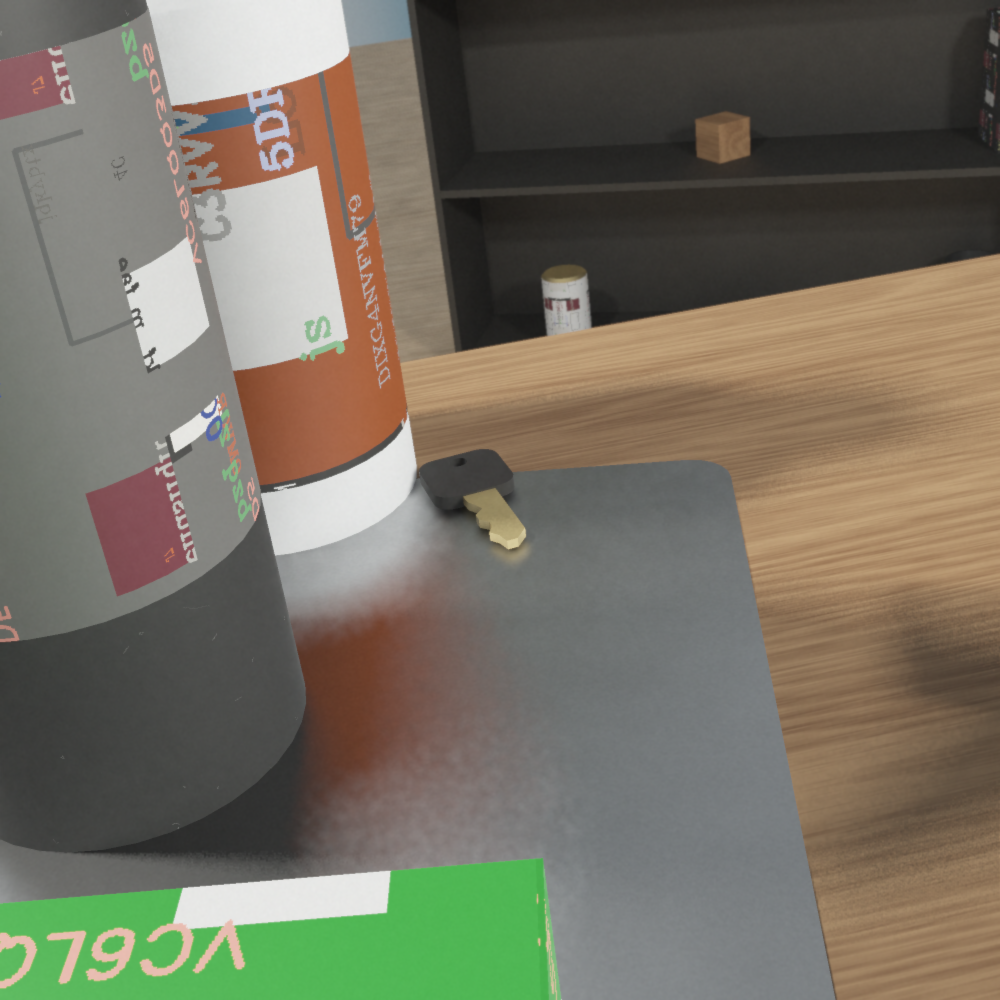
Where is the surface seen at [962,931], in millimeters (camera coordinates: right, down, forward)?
(60, 56, 170)

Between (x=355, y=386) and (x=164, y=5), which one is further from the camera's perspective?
(x=355, y=386)

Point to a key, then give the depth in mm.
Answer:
(476, 491), 280 mm

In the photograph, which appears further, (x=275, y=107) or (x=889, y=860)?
(x=275, y=107)

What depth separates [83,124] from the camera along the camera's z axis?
15.8 centimetres

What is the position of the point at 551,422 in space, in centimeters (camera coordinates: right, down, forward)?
(1.2, -1.9, 31.3)

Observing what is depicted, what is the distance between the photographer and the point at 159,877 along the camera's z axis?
19.4 centimetres

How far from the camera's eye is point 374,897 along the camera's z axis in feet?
0.490

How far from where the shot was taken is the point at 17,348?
0.162 meters

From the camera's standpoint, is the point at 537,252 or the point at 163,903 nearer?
the point at 163,903

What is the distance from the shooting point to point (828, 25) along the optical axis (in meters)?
1.778

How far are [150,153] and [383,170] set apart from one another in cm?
292.8

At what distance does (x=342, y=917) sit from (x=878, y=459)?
17.5 centimetres

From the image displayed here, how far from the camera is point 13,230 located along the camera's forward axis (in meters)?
0.156

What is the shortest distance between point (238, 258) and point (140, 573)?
8.0 centimetres

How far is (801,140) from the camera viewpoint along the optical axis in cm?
183.9

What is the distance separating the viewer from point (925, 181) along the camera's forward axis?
1853 mm

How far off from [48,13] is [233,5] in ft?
0.248
